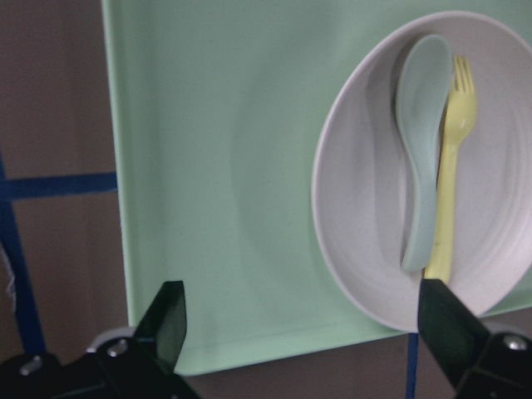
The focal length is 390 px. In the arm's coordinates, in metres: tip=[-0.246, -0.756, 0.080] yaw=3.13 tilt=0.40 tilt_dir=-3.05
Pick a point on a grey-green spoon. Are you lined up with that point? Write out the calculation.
Grey-green spoon: at (427, 68)
Where the gripper would land: (249, 248)
Error right in the picture ≈ 0.117 m
Error up in the picture ≈ 0.102 m
Picture right, in the arm's axes = (cos(yaw), sin(yaw)) = (cos(3.13), sin(3.13)) = (-1.000, 0.012)
Picture up, in the arm's axes = (-sin(yaw), cos(yaw)) = (-0.012, -1.000)
Move = error right × picture right + error up × picture up = 0.117 × (-1.000, 0.012) + 0.102 × (-0.012, -1.000) = (-0.118, -0.101) m
Goal = tip + move = (-0.246, -0.756) + (-0.118, -0.101) = (-0.364, -0.857) m
Length of the move = √((-0.118)² + (-0.101)²) = 0.155 m
Lined up (within 0.02 m)? 0.155 ≥ 0.02, so no
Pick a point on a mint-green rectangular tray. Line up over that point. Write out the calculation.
Mint-green rectangular tray: at (226, 86)
Where the gripper would land: (249, 248)
Error right in the picture ≈ -0.011 m
Error up in the picture ≈ 0.088 m
Picture right, in the arm's axes = (cos(yaw), sin(yaw)) = (cos(3.13), sin(3.13)) = (-1.000, 0.012)
Picture up, in the arm's axes = (-sin(yaw), cos(yaw)) = (-0.012, -1.000)
Move = error right × picture right + error up × picture up = -0.011 × (-1.000, 0.012) + 0.088 × (-0.012, -1.000) = (0.010, -0.088) m
Goal = tip + move = (-0.246, -0.756) + (0.010, -0.088) = (-0.236, -0.844) m
Length of the move = √(0.010² + (-0.088)²) = 0.089 m
Already lined up (within 0.02 m)? 0.089 ≥ 0.02, so no
